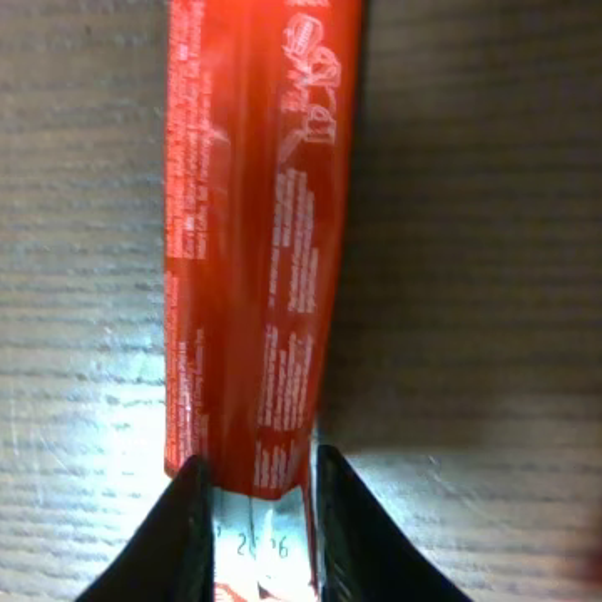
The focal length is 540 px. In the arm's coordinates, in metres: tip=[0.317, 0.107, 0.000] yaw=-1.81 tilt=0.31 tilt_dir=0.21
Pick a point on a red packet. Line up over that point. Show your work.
Red packet: pixel (263, 56)
Spot straight below the gripper: (248, 497)
Gap right in the picture ~ 0.002 m
Gap up in the picture ~ 0.073 m
Picture right, in the arm's axes = (cos(yaw), sin(yaw)) = (cos(-1.81), sin(-1.81)) = (-0.237, -0.972)
Picture up, in the arm's axes = (-sin(yaw), cos(yaw)) = (0.972, -0.237)
Move = gap right * picture right + gap up * picture up = 0.002 * (-0.237, -0.972) + 0.073 * (0.972, -0.237) = (0.070, -0.019) m
Goal = tip + move = (0.317, 0.107) + (0.070, -0.019) = (0.387, 0.088) m
Distance to move = sqrt(0.070**2 + (-0.019)**2) = 0.073 m
Already lined up (within 0.02 m)? 0.073 >= 0.02, so no
